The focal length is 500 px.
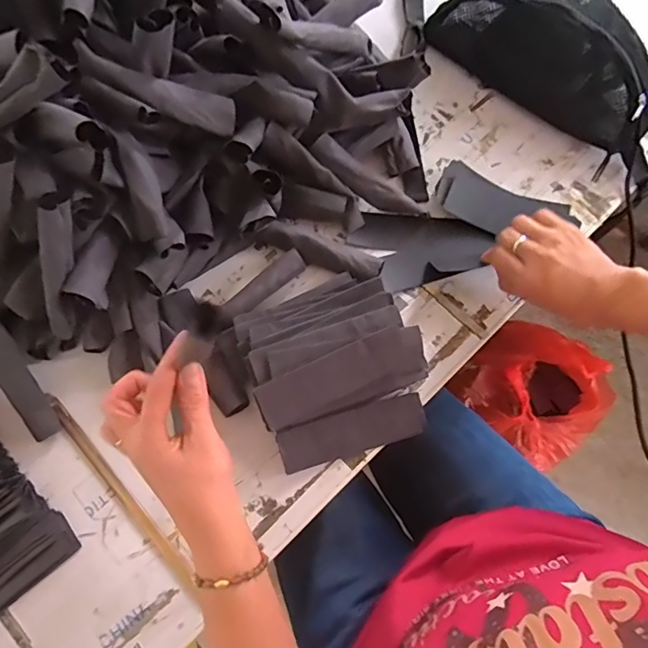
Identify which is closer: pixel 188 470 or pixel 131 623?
pixel 188 470

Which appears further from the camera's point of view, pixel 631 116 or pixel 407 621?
pixel 631 116

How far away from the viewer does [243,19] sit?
0.471m

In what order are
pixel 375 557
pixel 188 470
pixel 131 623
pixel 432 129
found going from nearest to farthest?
pixel 188 470
pixel 131 623
pixel 375 557
pixel 432 129

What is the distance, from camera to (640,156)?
0.588 metres

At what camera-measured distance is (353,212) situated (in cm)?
56.3

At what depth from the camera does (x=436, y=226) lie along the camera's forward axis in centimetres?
57.5

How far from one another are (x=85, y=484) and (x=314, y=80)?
0.464m

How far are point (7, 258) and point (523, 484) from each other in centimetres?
57.4

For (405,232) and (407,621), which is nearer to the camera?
(407,621)

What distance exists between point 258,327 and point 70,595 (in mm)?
317

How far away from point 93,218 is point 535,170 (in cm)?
49.0

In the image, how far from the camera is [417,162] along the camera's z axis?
581mm

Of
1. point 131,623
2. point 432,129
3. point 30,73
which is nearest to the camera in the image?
point 30,73

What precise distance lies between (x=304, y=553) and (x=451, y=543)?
0.586 feet

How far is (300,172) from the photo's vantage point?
0.544m

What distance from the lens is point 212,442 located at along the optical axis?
35.1cm

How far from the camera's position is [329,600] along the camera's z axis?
0.494 meters

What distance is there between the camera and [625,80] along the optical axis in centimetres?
54.8

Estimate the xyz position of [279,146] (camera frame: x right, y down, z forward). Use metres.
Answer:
(-0.046, -0.181, 0.522)

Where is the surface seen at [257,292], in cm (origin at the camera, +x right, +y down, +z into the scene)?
(-7.0, -3.2, 51.9)

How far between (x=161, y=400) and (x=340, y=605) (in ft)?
0.974

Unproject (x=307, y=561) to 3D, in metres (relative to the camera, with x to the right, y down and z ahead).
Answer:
(-0.019, 0.263, 0.530)
